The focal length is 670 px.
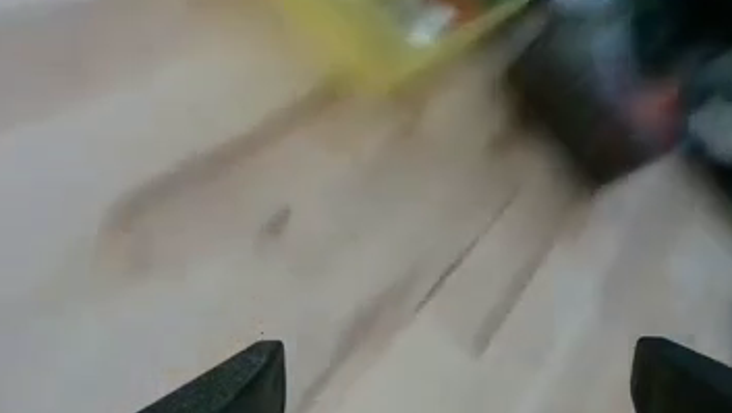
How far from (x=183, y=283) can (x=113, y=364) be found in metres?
0.047

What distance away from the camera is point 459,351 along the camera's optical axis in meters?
0.365

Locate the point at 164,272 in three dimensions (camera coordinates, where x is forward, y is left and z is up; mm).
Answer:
(289, 85, -29)

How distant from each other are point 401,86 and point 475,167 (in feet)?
0.246

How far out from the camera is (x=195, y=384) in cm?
8.7

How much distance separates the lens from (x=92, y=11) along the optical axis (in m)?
0.340

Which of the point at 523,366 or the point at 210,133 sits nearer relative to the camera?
the point at 210,133

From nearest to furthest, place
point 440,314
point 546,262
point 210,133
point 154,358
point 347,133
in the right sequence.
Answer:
point 154,358
point 210,133
point 440,314
point 347,133
point 546,262

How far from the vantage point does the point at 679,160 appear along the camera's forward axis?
0.691 metres

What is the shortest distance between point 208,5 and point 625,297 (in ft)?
1.156

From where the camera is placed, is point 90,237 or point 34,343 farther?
point 90,237

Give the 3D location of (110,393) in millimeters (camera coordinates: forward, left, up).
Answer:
(251, 95, -70)

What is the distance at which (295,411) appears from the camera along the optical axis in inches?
11.39

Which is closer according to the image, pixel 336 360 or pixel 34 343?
pixel 34 343

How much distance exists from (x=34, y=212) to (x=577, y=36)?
0.388m

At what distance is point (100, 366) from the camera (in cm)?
25.4

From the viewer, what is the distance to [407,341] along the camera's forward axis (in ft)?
1.140

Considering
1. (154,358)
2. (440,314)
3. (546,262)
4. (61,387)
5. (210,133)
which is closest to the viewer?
(61,387)

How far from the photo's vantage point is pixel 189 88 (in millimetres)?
351

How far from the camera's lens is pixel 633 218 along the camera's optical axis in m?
0.567

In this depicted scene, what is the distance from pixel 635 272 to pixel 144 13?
399mm

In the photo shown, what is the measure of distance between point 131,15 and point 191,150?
8.2 cm

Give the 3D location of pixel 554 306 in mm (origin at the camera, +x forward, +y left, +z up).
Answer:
(438, -126, -67)
